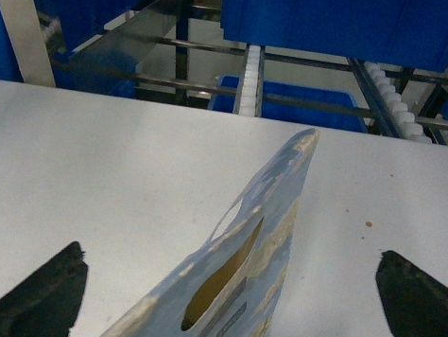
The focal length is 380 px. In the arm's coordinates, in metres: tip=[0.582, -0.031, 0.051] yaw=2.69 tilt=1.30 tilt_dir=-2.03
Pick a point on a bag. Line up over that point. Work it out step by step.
Bag: at (238, 313)
Where the gripper would land: (223, 305)
Error right in the image ≈ 0.008 m
Error up in the image ≈ 0.008 m (measured in the arm's xy plane; from this camera angle, the point appears below the landing spot)
Image right, in the arm's axes = (cos(yaw), sin(yaw)) = (cos(2.69), sin(2.69)) = (-0.900, 0.436)
Image up, in the arm's axes = (-sin(yaw), cos(yaw)) = (-0.436, -0.900)
Move = error right × image right + error up × image up = 0.008 × (-0.900, 0.436) + 0.008 × (-0.436, -0.900) = (-0.011, -0.004) m
New position = tip + move = (0.582, -0.031) + (-0.011, -0.004) = (0.571, -0.035) m
Distance to move = √((-0.011)² + (-0.004)²) = 0.012 m
Already lined up (within 0.02 m)? 0.012 < 0.02, so yes
